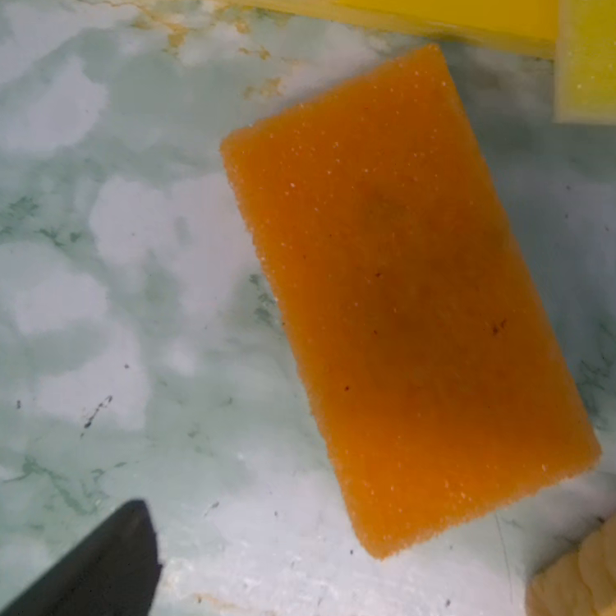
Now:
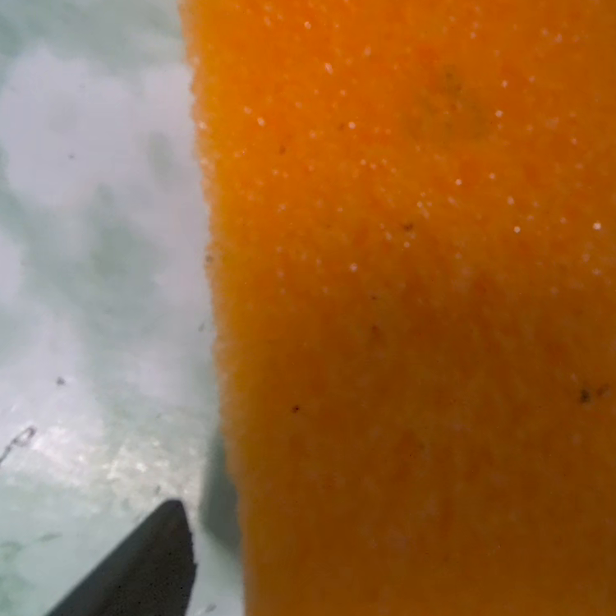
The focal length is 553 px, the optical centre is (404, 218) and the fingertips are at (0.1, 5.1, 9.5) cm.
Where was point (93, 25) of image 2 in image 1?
[144, 161]
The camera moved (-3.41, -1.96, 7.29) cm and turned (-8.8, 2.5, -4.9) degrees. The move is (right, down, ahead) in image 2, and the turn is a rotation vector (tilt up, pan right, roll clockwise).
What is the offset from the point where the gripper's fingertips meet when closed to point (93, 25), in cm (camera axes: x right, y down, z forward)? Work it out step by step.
Match in image 1: (144, 161)
Lens distortion: small
Without the rotation = (144, 161) rotated by (8.8, -2.5, 4.9) degrees = (115, 46)
Disparity in x = 115 - 93 = 22 px
Pixels from centre = 115 - 404 = -289 px
Depth = (focal length × move right - pixels from centre × move ahead) / disparity = (553 × (-3.41) - (-289) × 7.29) / 22 = (-1885.73 - (-2106.81)) / 22 = 221.08 / 22 = 10.0 cm
Right of the camera ≈ -5.7 cm
Down from the camera ≈ -3.3 cm
Offset = (right, down, depth) - fingertips = (-5.7, -3.3, 10.0) - (0.1, 5.1, 9.5) = (-5.8, -8.4, 0.5) cm
Is that point where the fingertips would close? no
